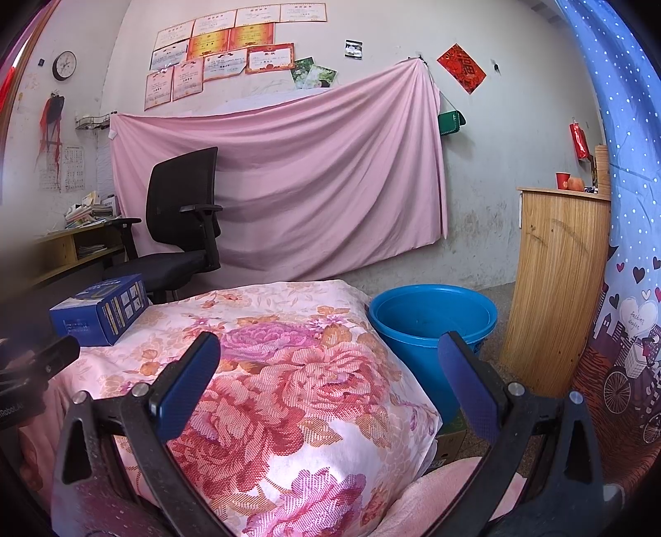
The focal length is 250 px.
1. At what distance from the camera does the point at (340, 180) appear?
1.261 m.
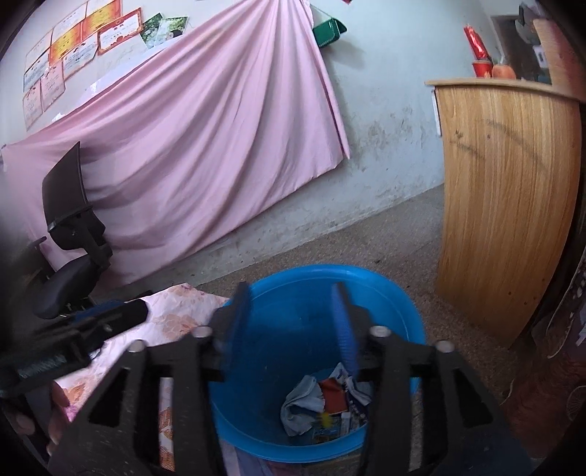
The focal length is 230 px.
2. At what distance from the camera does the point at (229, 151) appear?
0.936 m.
